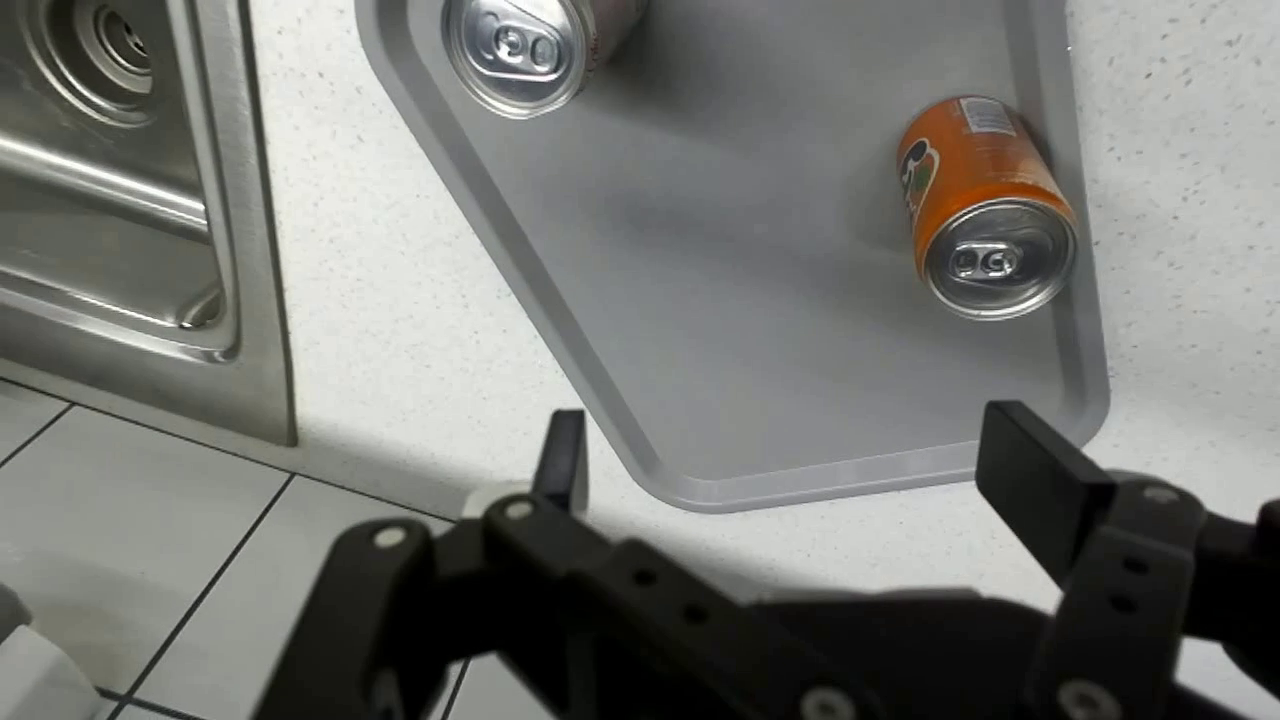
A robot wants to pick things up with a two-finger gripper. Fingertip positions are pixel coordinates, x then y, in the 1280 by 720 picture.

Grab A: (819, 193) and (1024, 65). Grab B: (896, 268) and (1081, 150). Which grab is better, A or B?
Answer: B

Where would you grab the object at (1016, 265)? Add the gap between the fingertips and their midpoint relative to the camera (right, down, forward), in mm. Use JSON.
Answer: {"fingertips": [[888, 252], [1092, 184]], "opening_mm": 79, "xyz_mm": [138, -54, 298]}

